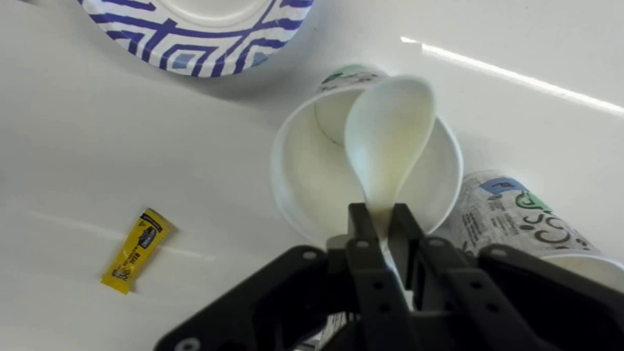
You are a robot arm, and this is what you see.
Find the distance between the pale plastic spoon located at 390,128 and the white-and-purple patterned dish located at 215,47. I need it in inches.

It's about 5.4 inches.

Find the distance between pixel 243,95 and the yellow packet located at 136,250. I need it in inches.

It's about 7.1 inches.

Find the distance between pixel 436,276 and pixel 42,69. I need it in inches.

It's about 12.1 inches.

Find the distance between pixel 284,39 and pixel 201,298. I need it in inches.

It's about 10.8 inches.

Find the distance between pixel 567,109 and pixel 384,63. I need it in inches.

It's about 5.2 inches.

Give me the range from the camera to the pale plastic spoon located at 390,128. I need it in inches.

About 6.0 inches.

